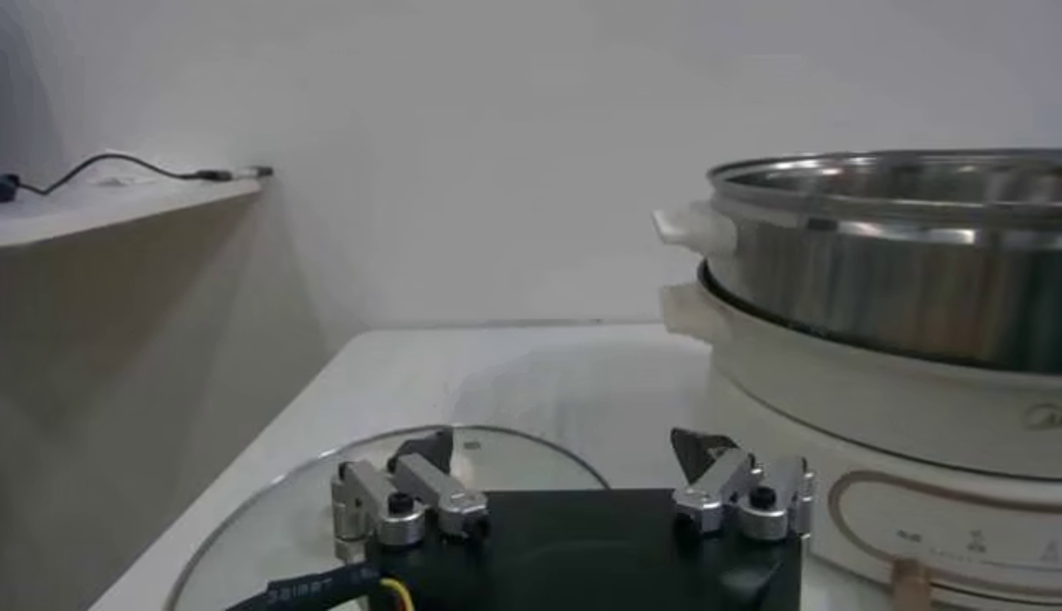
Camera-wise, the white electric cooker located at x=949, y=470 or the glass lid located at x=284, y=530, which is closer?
white electric cooker
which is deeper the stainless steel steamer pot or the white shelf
white shelf
